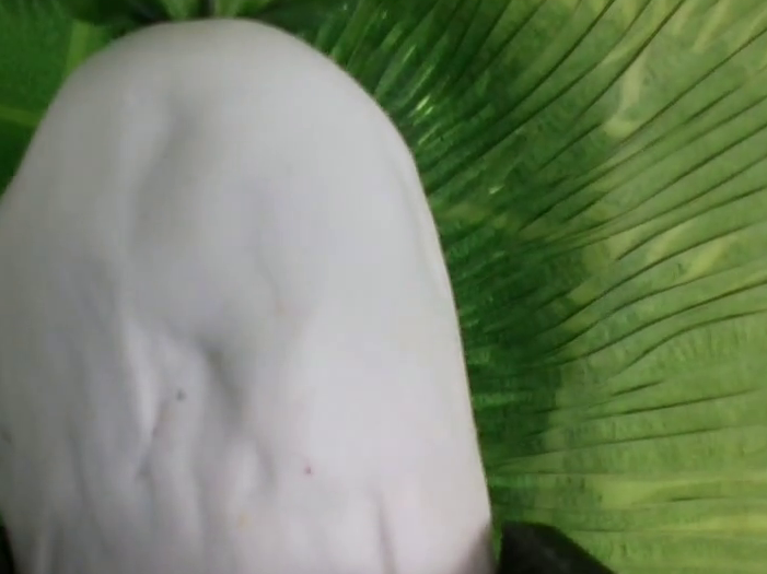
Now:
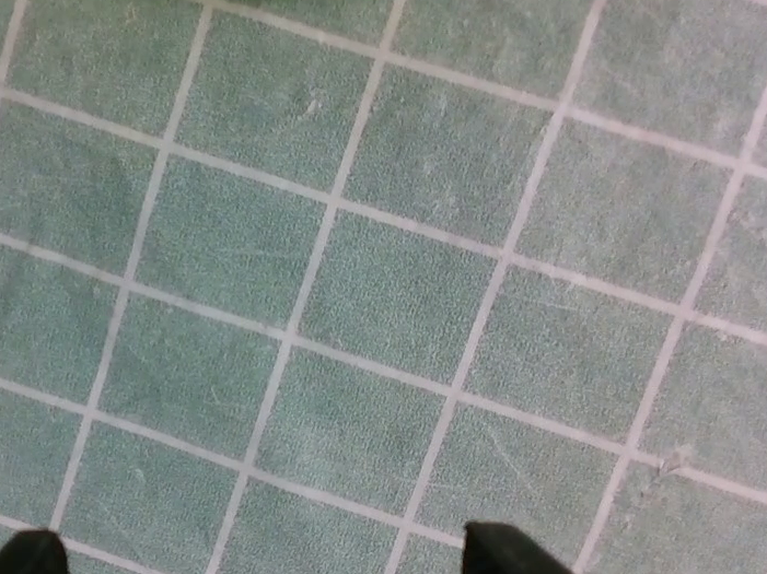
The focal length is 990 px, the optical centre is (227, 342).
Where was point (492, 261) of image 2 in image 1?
out of view
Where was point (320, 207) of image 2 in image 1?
out of view
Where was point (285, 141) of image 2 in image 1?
out of view
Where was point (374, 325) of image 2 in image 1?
out of view
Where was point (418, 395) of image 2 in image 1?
out of view
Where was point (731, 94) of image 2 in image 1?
out of view
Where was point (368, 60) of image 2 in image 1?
out of view
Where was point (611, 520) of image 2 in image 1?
out of view
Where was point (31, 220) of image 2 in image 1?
out of view
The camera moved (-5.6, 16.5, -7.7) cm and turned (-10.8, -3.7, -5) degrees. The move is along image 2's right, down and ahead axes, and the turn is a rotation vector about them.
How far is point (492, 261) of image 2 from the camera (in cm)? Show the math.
Match in image 1: out of view, so can't triangulate
Estimated depth: about 27.4 cm
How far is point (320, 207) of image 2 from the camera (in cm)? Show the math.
Match in image 1: out of view, so can't triangulate
Estimated depth: about 27.7 cm
